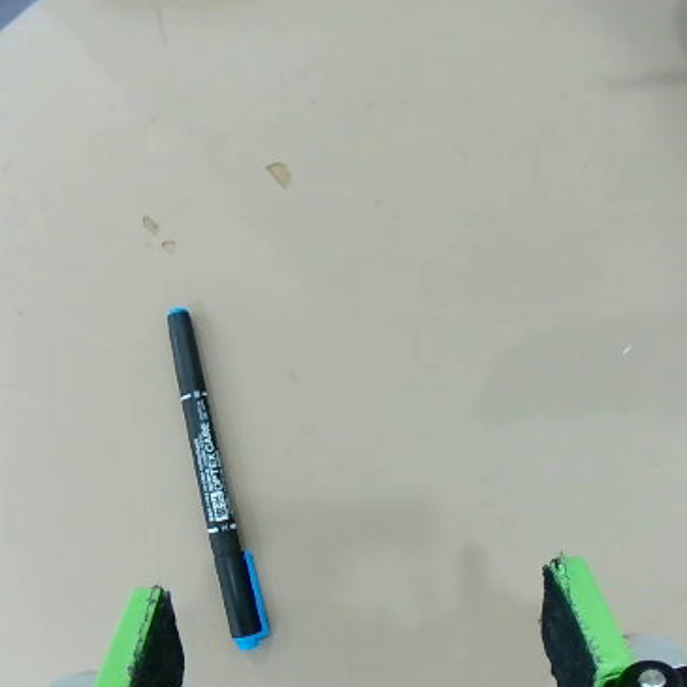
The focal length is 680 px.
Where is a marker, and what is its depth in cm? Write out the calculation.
Position in the image: (236, 563)
Edge pixels: (177, 309), (253, 647)
Apparent size = √((253 - 177)² + (647 - 309)²) = 346 px
True size ≈ 13.1 cm
Distance = focal length × true size / apparent size = 680 × 13.1 / 346 = 25.7 cm
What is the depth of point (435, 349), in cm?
24.9
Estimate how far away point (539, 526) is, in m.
0.236
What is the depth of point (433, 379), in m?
0.248
